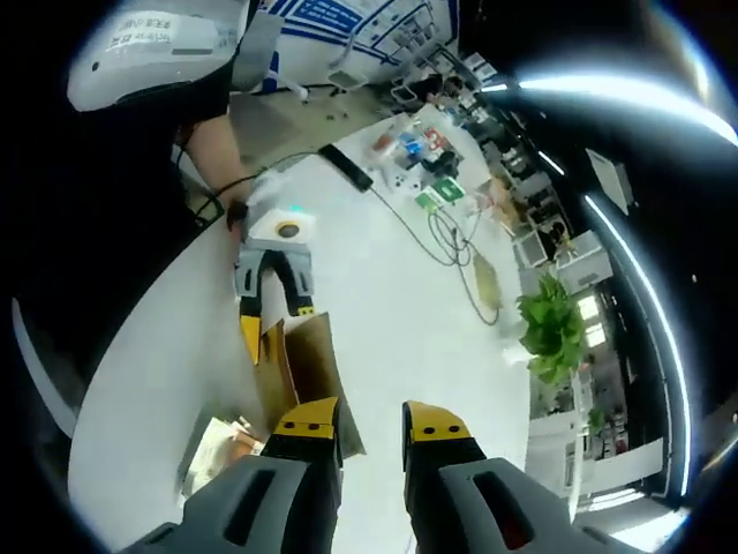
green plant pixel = (551, 329)
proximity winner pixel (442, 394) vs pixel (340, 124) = pixel (442, 394)
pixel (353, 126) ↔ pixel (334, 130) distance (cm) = 42.0
